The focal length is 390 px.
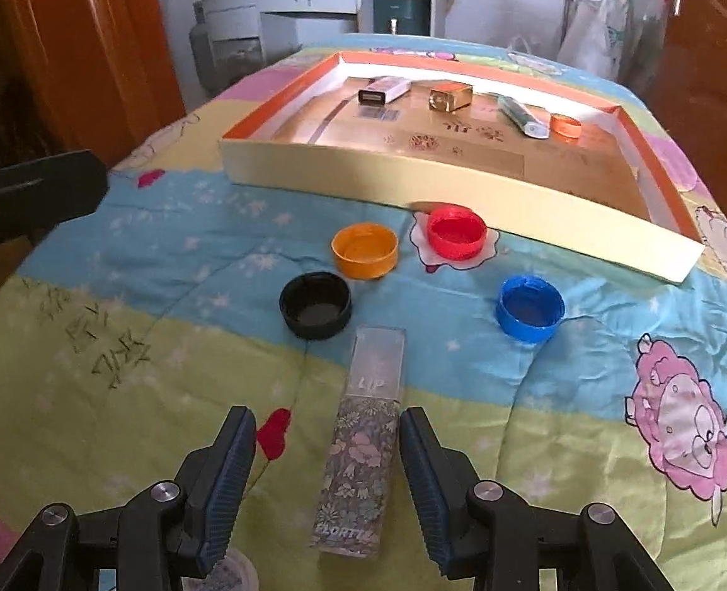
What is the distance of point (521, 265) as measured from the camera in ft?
0.606

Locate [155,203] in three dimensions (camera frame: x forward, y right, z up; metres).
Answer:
(0.228, -0.137, 0.063)

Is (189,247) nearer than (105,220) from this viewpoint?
Yes

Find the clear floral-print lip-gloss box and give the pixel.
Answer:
(361, 445)

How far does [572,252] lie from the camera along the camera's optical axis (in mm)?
193

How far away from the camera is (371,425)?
0.116m

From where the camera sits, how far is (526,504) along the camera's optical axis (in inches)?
2.81

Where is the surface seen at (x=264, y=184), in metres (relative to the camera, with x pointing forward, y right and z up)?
(0.234, -0.061, 0.070)

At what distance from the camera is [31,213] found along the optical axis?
7.0 cm

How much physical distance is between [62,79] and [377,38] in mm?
519

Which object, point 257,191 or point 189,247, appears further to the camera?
point 257,191

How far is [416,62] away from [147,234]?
12.04 inches

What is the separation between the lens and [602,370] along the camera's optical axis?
14.5 centimetres

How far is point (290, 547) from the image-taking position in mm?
105

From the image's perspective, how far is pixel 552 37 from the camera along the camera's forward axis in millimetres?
1492

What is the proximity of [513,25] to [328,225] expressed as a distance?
6.745ft

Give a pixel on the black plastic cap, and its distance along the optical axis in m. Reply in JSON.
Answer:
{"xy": [315, 304], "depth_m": 0.165}

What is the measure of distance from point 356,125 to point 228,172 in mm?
106

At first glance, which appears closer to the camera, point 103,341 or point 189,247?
point 103,341
